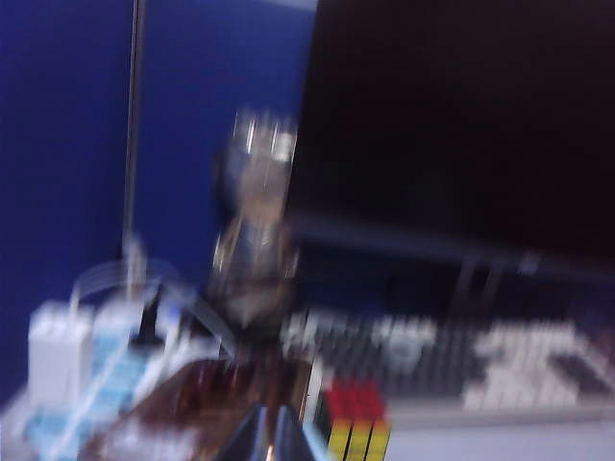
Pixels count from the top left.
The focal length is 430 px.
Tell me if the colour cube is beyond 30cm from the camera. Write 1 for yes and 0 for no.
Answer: 1
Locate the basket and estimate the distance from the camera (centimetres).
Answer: basket not found
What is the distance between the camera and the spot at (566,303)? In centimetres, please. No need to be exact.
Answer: 73
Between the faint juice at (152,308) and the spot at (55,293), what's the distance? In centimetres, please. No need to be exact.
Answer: can't see any faint juice
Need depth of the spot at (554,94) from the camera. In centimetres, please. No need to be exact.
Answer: 50
